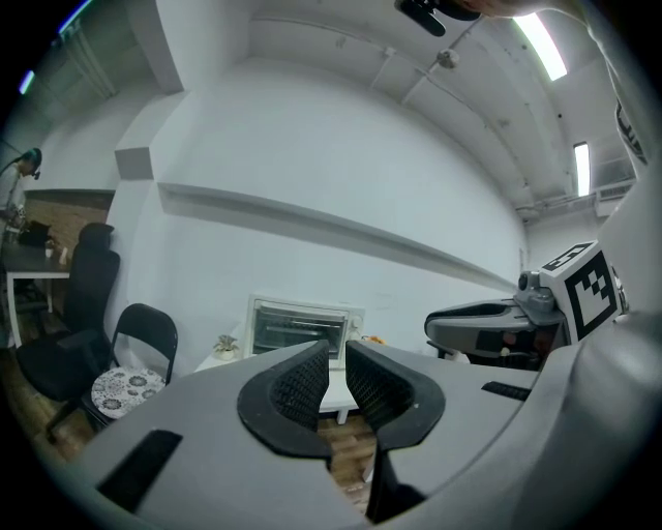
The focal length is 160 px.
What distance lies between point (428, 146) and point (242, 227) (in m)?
1.839

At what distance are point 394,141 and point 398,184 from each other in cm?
45.4

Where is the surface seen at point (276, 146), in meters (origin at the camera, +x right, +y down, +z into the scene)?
(-0.358, -0.730, 0.810)

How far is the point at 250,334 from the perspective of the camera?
1.508 feet

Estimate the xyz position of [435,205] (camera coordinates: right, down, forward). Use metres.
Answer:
(0.876, -0.498, 1.161)

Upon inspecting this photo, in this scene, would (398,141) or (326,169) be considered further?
(398,141)

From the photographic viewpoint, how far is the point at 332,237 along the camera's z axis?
1.047 metres

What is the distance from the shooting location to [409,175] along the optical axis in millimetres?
1090

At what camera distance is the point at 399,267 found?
1.194 metres

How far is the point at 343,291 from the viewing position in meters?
1.042

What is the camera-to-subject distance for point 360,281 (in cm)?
108.4

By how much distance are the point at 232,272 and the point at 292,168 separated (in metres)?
0.725

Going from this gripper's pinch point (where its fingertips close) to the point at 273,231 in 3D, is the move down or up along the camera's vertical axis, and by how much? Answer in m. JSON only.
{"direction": "up", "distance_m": 0.255}

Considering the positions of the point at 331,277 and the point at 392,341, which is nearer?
the point at 331,277

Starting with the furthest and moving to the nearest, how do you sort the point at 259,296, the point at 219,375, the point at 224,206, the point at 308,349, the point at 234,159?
1. the point at 224,206
2. the point at 234,159
3. the point at 259,296
4. the point at 308,349
5. the point at 219,375

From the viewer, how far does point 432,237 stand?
1.121 metres

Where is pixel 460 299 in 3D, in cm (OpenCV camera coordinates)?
(140.1, 40.4, 142.9)

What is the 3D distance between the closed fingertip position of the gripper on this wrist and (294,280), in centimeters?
88.3

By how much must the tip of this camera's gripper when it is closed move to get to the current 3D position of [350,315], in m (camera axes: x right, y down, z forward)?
(0.051, 0.139, 0.450)

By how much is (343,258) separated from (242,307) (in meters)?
0.724

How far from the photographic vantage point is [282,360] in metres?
0.079

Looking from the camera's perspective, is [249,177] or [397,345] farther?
[397,345]

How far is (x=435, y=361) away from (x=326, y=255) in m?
0.974

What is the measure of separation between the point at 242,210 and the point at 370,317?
113.8 centimetres

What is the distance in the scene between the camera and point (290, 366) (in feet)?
0.238

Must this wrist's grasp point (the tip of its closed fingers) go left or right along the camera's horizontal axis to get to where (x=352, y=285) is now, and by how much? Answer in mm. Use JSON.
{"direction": "right", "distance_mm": 117}

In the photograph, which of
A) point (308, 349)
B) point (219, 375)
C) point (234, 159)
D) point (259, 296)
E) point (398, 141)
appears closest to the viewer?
point (219, 375)
